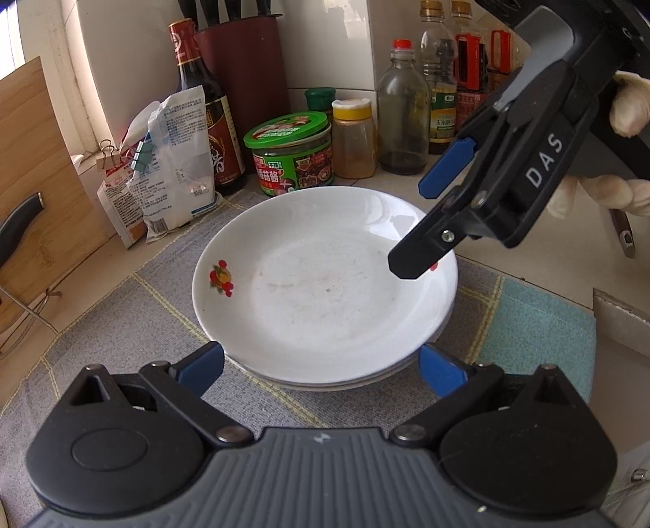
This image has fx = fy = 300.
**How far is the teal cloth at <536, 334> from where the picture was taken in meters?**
about 0.18 metres

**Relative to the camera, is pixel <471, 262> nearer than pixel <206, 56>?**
yes

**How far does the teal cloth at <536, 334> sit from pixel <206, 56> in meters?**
about 0.46 metres

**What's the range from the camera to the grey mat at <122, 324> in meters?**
about 0.24 metres

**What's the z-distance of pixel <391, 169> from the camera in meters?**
about 0.37 metres

